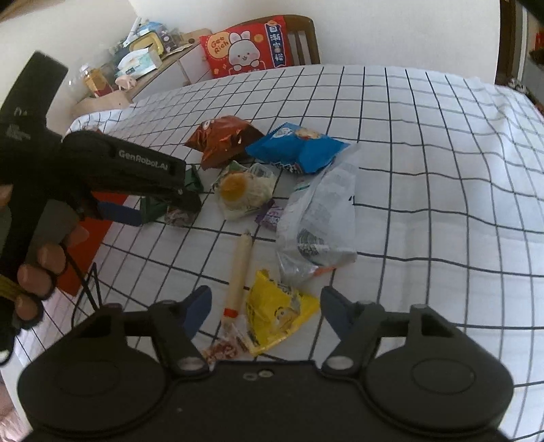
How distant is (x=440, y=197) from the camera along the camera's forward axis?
0.624ft

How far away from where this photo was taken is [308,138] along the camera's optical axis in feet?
0.750

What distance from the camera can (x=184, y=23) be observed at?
84.4 centimetres

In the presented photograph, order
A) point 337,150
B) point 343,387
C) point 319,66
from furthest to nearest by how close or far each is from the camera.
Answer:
point 319,66
point 337,150
point 343,387

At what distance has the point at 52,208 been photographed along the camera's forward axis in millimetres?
123

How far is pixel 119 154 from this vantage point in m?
0.125

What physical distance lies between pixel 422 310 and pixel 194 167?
0.987 ft

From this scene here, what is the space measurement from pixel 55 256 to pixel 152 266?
121 mm

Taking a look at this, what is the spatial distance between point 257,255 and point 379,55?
1.040m

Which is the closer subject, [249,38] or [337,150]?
[337,150]

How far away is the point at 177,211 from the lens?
253mm

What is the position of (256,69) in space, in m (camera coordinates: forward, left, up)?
(0.854, 0.043, 0.643)

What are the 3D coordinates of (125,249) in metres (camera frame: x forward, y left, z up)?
(0.273, 0.172, -0.021)

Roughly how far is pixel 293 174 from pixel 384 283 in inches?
5.53

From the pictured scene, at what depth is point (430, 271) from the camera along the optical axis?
0.163 meters

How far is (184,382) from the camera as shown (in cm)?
4.9

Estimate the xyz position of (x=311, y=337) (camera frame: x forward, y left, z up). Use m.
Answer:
(0.168, -0.032, -0.075)

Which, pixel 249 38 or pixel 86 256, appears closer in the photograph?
pixel 86 256

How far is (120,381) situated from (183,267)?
0.195m

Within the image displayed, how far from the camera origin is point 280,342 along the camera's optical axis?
0.172 meters

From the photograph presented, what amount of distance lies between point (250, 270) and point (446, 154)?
0.787 feet

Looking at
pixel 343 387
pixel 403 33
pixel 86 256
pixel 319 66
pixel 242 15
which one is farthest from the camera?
pixel 242 15

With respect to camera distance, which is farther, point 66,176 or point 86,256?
point 86,256
